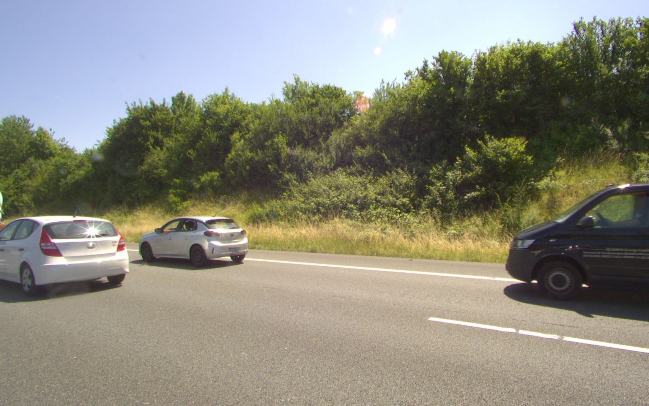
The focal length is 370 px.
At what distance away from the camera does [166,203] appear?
1255 inches

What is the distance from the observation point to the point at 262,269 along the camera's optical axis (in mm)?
10169

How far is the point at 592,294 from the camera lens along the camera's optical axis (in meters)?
6.77

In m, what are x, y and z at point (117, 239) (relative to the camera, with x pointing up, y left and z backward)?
(-0.74, 4.30, -7.77)

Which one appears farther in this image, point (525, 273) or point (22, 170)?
point (22, 170)

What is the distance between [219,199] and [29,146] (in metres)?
44.7

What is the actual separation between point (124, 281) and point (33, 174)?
5502 cm

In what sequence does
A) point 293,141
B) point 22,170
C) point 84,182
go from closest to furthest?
point 293,141
point 84,182
point 22,170

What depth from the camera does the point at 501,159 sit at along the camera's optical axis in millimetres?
17256

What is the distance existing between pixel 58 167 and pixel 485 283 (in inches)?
1965

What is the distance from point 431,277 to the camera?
28.9 ft

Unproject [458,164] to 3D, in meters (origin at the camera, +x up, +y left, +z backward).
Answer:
(1.85, -6.68, -18.51)

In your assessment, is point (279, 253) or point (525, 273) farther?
point (279, 253)

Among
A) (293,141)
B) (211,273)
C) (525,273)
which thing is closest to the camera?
(525,273)

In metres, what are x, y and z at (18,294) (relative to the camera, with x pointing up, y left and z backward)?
(-1.69, 5.85, -7.15)

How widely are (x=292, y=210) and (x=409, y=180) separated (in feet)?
24.0

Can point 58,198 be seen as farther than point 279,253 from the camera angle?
Yes

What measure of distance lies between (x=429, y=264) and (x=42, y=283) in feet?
30.6

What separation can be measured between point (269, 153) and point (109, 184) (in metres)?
17.4

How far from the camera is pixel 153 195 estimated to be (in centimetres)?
3342

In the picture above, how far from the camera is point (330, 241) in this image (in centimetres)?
1592

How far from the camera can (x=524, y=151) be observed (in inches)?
677

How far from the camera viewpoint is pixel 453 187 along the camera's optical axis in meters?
17.8
